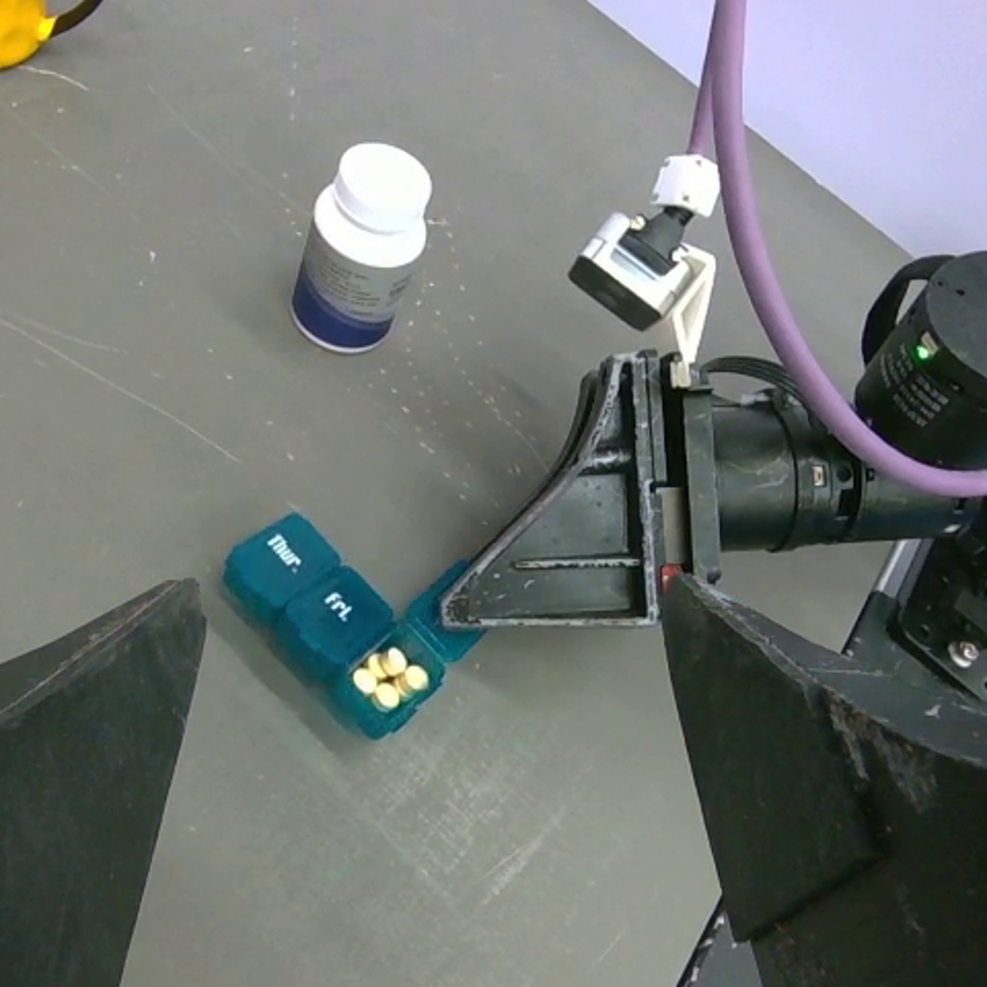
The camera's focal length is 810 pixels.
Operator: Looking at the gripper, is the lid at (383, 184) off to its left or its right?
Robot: left
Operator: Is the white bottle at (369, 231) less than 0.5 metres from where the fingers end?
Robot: yes
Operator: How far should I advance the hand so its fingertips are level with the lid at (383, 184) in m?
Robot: about 0.227 metres
